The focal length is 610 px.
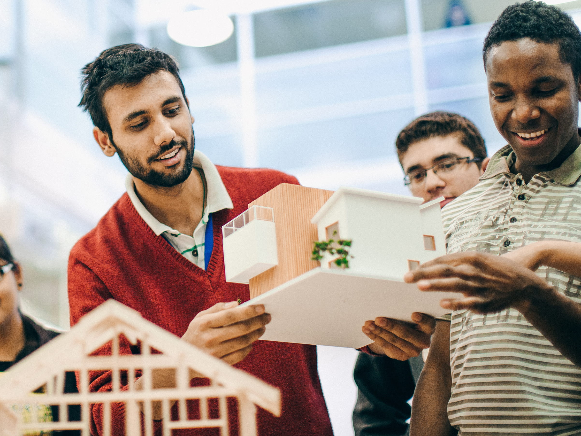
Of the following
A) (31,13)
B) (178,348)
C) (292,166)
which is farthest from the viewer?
(292,166)

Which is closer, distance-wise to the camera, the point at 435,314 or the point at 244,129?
the point at 435,314

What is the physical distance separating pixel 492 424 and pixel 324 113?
983cm

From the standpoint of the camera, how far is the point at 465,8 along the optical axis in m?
11.3

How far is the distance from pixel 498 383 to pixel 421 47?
10.2 meters

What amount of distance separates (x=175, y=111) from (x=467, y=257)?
1690mm

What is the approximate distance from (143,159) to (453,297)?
161cm

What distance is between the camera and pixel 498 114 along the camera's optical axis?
228cm

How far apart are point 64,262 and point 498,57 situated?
26.4 ft

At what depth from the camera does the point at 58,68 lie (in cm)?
974

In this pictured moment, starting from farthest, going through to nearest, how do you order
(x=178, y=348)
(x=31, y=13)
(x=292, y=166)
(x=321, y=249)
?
(x=292, y=166), (x=31, y=13), (x=321, y=249), (x=178, y=348)

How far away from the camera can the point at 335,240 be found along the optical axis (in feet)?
6.80

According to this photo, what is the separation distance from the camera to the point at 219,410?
2.90m

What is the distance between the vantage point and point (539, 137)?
7.32ft

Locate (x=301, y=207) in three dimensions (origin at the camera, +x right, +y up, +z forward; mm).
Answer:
(43, 41, 2338)

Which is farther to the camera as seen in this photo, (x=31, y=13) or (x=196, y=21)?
(x=196, y=21)

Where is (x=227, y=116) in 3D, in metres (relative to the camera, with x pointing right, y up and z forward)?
(-1.26, 2.03, 12.30)

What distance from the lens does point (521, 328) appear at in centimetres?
212

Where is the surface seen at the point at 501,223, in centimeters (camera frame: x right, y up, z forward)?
(79, -2, 231)

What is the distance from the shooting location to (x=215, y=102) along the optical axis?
40.8ft

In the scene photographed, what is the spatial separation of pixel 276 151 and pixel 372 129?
6.16 ft

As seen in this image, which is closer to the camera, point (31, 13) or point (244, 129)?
point (31, 13)

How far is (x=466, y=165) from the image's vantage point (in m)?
3.50
